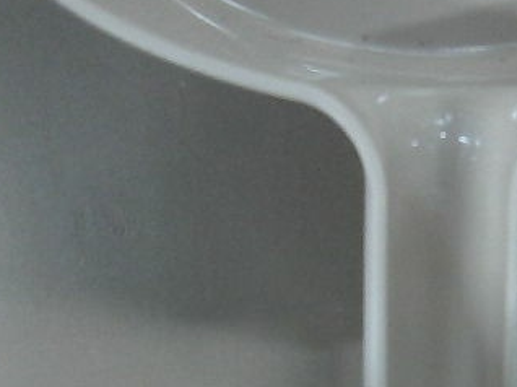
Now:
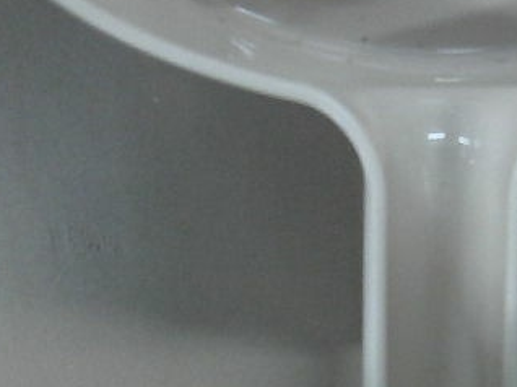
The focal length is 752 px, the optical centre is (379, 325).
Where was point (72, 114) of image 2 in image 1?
[97, 97]
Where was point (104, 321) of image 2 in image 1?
[127, 305]
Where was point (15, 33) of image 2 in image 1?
[40, 15]
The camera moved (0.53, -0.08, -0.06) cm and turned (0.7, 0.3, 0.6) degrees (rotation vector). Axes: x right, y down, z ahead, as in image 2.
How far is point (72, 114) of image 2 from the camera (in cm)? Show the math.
Match in image 1: (97, 97)
Lens distortion: small
Without the rotation = (97, 97) rotated by (-0.7, -0.3, -0.6) degrees = (91, 110)
Shift in x = 91 - 72 = 19 px
Pixels from centre = 91 - 379 = -288 px
Depth = (focal length * move right - pixels from centre * move ahead) / shift = (752 * 0.53 - (-288) * (-0.06)) / 19 = (398.56 - 17.28) / 19 = 381.28 / 19 = 20.1 cm
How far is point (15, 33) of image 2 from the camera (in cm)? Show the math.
Match in image 1: (40, 15)
Lens distortion: small
Without the rotation = (40, 15) rotated by (-0.7, -0.3, -0.6) degrees = (34, 29)
Shift in x = 34 - 15 = 19 px
Pixels from centre = 34 - 379 = -345 px
Depth = (focal length * move right - pixels from centre * move ahead) / shift = (752 * 0.53 - (-345) * (-0.06)) / 19 = (398.56 - 20.7) / 19 = 377.86 / 19 = 19.9 cm
